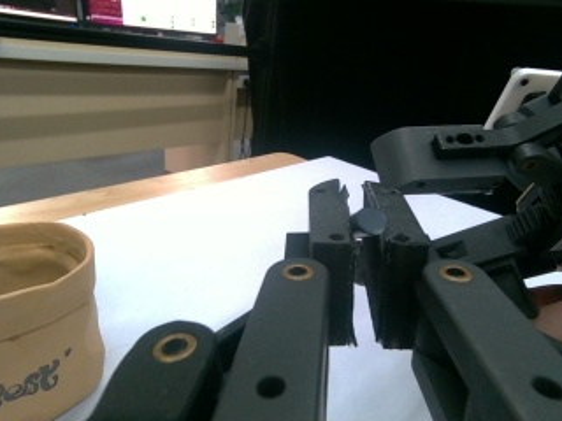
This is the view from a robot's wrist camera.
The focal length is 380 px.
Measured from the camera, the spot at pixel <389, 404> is 0.21m away.
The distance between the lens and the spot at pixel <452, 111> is 1.06m.
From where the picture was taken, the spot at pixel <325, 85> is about 1.38m away.
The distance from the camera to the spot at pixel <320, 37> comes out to 1.37m.
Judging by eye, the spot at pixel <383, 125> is 1.23m from the camera.
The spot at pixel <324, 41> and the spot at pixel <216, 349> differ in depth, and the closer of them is the spot at pixel <216, 349>.
